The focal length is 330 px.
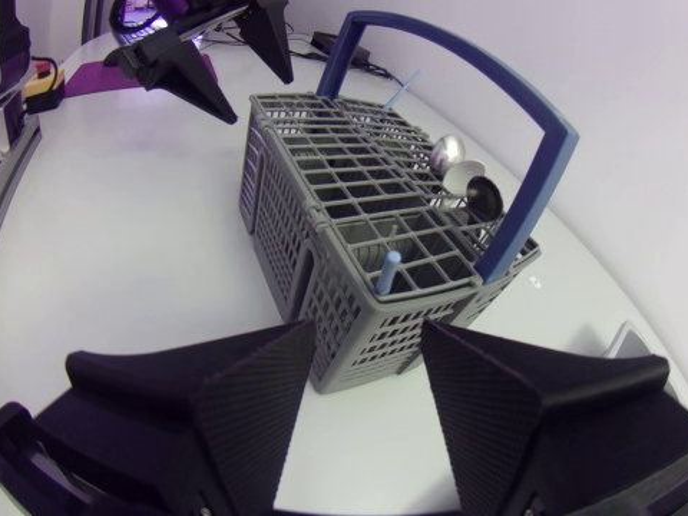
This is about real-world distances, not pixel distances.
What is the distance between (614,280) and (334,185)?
0.621m

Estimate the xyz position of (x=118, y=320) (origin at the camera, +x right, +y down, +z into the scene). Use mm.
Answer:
(-172, 49, 201)

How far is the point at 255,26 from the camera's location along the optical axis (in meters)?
0.233

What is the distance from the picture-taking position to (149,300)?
0.222m

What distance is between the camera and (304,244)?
0.591 feet

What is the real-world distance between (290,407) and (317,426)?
11.4cm

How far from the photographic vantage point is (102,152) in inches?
12.45

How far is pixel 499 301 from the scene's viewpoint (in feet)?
1.092

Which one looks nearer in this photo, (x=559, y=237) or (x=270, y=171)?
(x=270, y=171)

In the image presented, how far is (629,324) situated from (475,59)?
1.218 feet

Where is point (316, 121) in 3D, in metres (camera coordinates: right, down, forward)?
(-0.023, -0.104, 0.233)

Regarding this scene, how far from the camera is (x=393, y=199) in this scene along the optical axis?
7.27 inches

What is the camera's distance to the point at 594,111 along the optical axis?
447 millimetres

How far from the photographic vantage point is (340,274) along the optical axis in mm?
153

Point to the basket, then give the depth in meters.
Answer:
(356, 228), 0.160 meters

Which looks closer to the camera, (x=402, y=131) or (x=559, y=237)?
(x=402, y=131)

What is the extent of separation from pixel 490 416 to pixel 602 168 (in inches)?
25.27

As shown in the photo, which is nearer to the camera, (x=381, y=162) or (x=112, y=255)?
(x=381, y=162)
